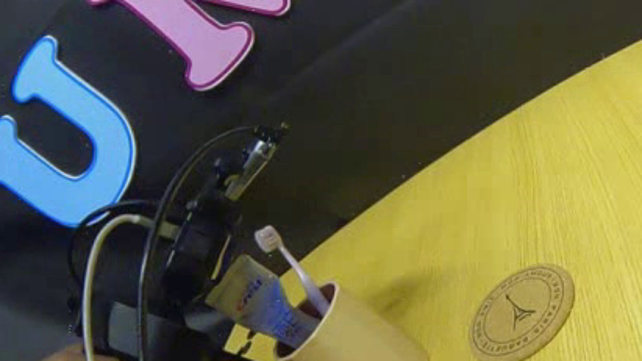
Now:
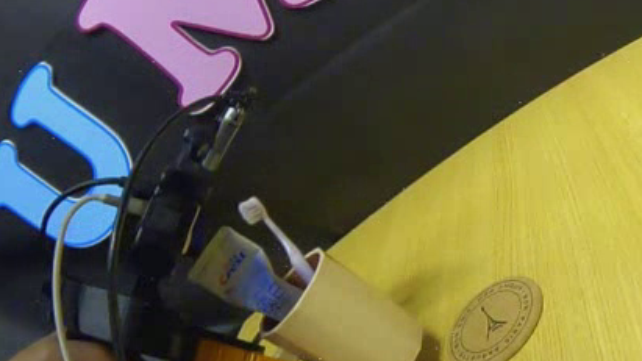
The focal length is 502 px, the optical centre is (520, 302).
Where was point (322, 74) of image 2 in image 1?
[338, 53]
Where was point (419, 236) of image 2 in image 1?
[434, 222]
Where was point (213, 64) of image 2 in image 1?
[224, 39]
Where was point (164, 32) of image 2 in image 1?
[176, 5]
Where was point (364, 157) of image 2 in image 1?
[377, 140]
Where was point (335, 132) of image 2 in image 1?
[347, 113]
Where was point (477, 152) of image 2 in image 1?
[494, 138]
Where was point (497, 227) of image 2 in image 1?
[520, 213]
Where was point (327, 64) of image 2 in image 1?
[344, 41]
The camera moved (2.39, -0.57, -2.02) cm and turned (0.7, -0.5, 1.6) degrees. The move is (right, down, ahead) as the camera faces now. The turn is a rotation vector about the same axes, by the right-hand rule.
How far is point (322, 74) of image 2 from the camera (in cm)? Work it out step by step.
Match in image 1: (338, 53)
Lens distortion: too large to triangulate
Depth ≈ 55.2 cm
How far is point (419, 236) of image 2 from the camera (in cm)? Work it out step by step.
Match in image 1: (434, 222)
Lens distortion: too large to triangulate
Depth ≈ 57.9 cm
